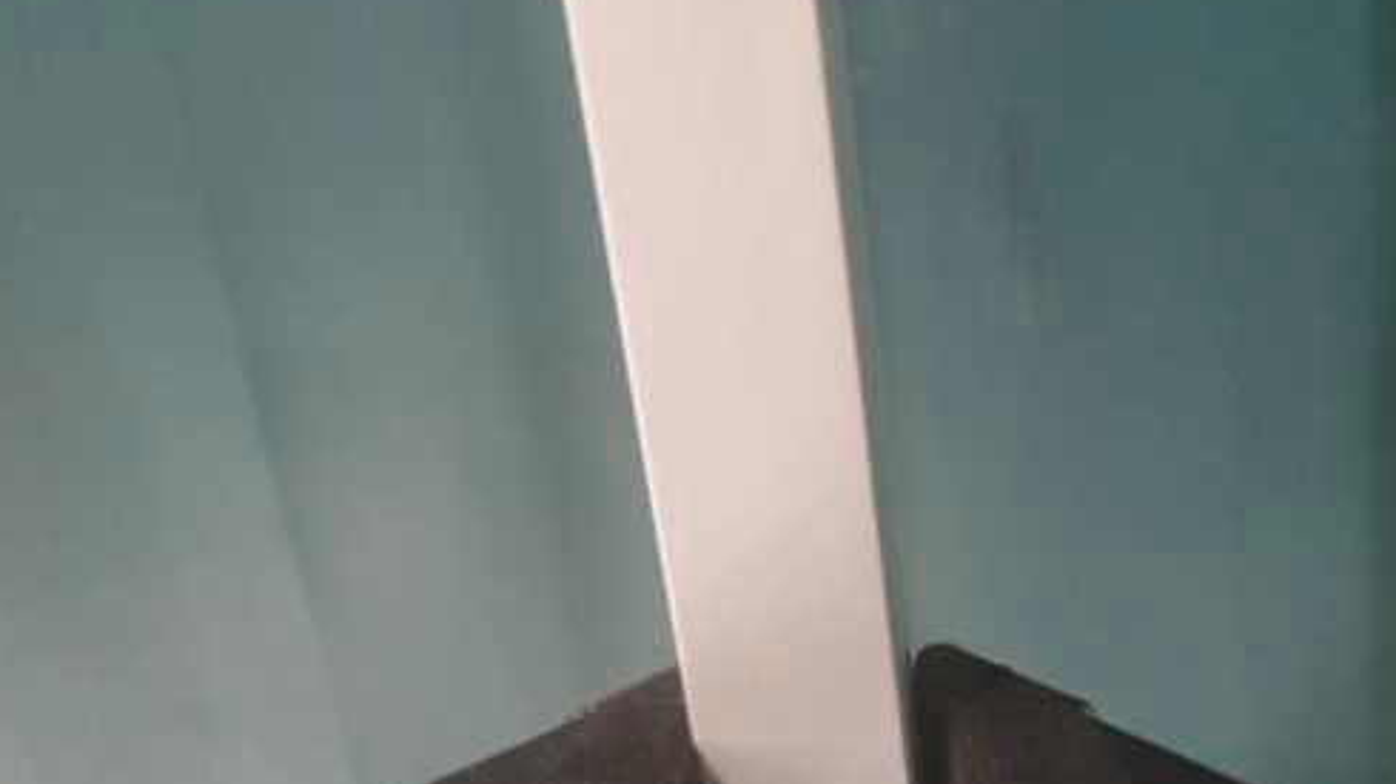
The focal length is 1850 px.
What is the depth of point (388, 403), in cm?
49.2
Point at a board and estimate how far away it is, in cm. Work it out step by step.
Location: (725, 297)
Opposite edges: (659, 547), (874, 521)
Size in the image = √((874 − 659)² + (547 − 521)²) = 217 px
Actual size ≈ 1.4 cm
Distance from the camera = focal length × actual size / size in the image = 1850 × 1.4 / 217 = 11.9 cm
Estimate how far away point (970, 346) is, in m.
0.472
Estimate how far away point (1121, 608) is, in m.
0.498
